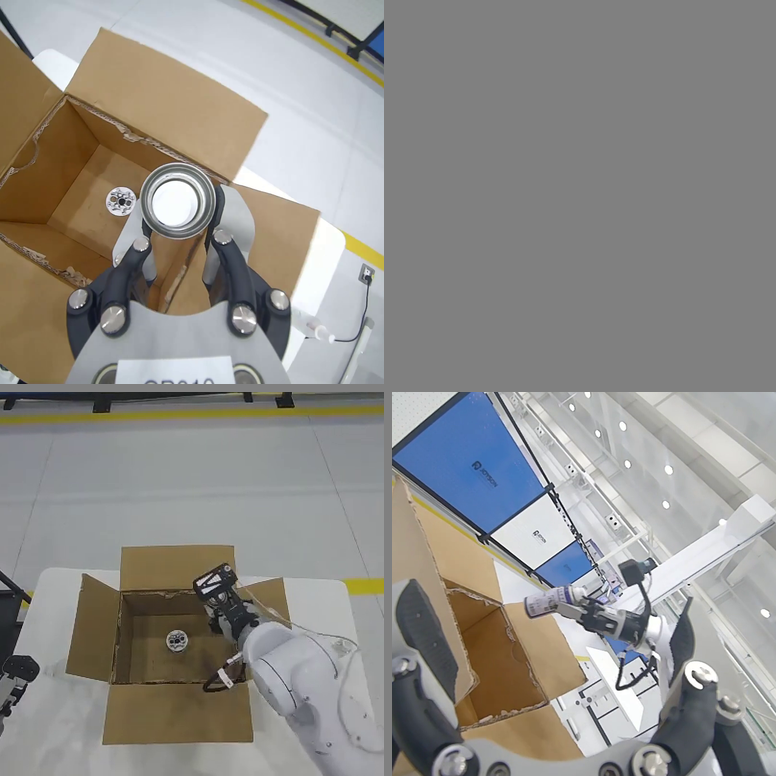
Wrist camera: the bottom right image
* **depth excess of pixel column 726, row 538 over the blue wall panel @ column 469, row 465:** 2.62 meters
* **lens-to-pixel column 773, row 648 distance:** 6.35 meters
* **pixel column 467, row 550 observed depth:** 0.52 meters
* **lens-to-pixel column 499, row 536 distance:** 3.31 meters
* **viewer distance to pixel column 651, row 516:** 6.98 meters
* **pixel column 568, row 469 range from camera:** 6.98 meters
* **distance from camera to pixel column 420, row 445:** 1.99 meters
